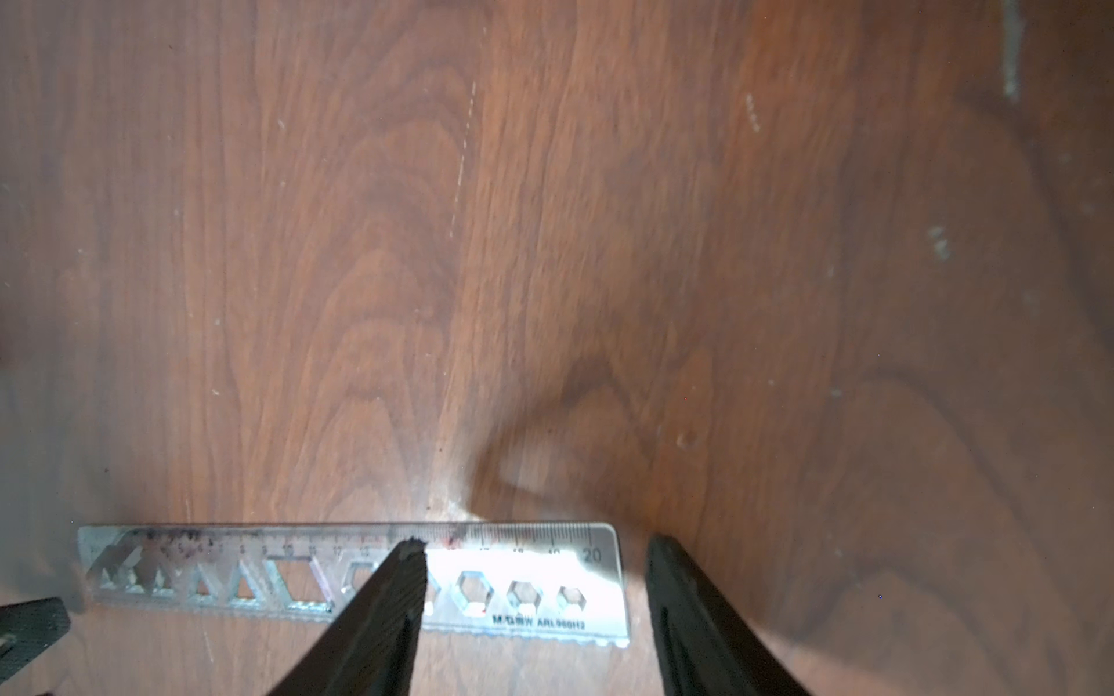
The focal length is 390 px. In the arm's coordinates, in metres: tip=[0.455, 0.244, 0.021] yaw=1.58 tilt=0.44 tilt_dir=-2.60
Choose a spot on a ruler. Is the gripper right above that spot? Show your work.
Ruler: at (531, 581)
Going straight down, the gripper lands at: (551, 547)
Offset right in the image ~ -0.005 m
Offset up in the image ~ -0.010 m
Image right, in the arm's axes = (cos(yaw), sin(yaw)) = (cos(1.58), sin(1.58)) = (-0.009, 1.000)
Image up, in the arm's axes = (-sin(yaw), cos(yaw)) = (-1.000, -0.009)
Move = offset right * image right + offset up * image up = -0.005 * (-0.009, 1.000) + (-0.010) * (-1.000, -0.009) = (0.010, -0.005) m
Goal = tip + move = (0.455, 0.244) + (0.010, -0.005) = (0.465, 0.239) m
Distance to move = sqrt(0.010**2 + (-0.005)**2) = 0.011 m
Lined up (within 0.02 m)? 0.011 < 0.02, so yes
